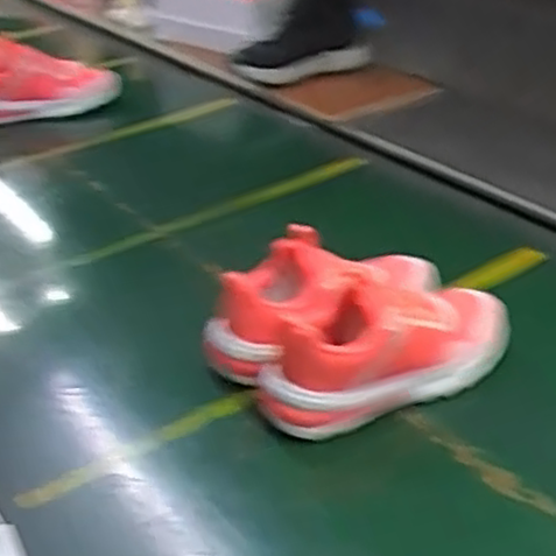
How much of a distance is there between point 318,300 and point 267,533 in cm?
23.1

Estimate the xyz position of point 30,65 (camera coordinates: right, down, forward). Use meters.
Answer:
(-0.442, -0.379, 1.486)

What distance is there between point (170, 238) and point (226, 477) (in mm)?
437

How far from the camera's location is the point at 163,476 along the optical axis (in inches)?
29.52

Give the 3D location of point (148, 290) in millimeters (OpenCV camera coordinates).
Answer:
(-183, 18, 1175)

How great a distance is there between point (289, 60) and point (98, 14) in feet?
2.252

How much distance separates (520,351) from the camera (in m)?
1.077

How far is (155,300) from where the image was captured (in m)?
1.182

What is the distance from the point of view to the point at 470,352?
2.691 feet

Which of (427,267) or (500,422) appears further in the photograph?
(500,422)

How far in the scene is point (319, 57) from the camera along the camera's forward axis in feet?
5.038

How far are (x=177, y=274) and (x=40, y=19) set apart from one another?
1.258 metres

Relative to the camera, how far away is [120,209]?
4.180 ft

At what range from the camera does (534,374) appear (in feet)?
3.563

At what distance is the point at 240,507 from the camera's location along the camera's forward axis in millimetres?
741

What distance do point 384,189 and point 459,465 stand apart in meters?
0.495

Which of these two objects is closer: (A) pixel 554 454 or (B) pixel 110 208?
(A) pixel 554 454

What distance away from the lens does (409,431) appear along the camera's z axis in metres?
0.776

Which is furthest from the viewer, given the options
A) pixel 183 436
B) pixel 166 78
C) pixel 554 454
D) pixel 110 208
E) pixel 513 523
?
pixel 166 78

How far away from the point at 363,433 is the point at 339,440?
0.023 meters

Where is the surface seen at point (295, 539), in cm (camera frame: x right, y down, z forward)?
(1.5, 22.9, 72.8)

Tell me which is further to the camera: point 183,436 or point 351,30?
point 351,30

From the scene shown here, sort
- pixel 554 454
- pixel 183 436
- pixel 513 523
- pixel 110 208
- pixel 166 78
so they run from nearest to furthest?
1. pixel 513 523
2. pixel 183 436
3. pixel 554 454
4. pixel 110 208
5. pixel 166 78
